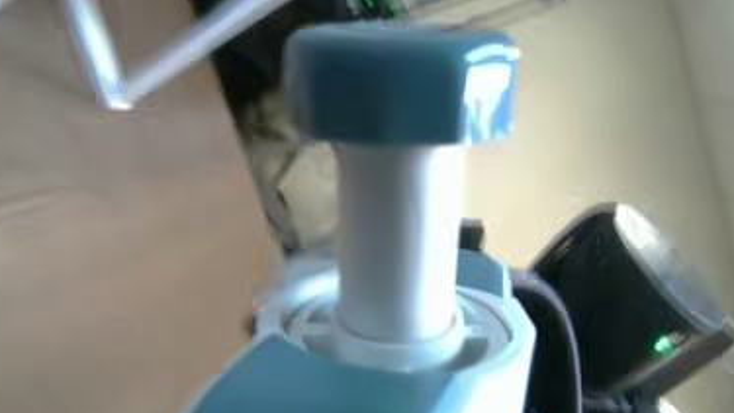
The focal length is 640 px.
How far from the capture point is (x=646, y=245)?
0.756ft

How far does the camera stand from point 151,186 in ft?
2.125

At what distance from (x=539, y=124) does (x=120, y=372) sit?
299.3 cm

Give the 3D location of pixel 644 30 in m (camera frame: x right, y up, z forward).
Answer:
(1.415, 0.894, 3.256)

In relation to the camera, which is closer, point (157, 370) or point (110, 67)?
point (157, 370)

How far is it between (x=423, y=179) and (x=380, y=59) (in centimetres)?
1.5

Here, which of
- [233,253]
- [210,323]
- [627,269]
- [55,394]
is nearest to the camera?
[627,269]

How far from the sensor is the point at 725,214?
345.2 centimetres

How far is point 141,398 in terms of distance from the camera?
0.516 metres

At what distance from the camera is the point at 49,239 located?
0.463m

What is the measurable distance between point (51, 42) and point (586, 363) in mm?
513

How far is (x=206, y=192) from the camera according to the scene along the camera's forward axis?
31.12 inches

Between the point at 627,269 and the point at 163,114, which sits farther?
the point at 163,114

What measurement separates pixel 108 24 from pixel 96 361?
370 millimetres

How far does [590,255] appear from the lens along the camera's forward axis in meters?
0.233

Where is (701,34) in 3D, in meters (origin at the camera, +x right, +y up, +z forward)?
(1.679, 0.862, 3.205)

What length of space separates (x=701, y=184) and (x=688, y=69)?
618mm

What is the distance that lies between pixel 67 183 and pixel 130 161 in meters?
0.116

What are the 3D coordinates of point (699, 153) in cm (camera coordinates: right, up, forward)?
(177.2, 27.9, 338.6)

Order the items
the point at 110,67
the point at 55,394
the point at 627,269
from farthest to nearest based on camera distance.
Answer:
the point at 110,67 → the point at 55,394 → the point at 627,269

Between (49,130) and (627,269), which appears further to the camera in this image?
(49,130)

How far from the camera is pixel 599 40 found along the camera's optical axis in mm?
3232

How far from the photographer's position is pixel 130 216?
1.929 ft
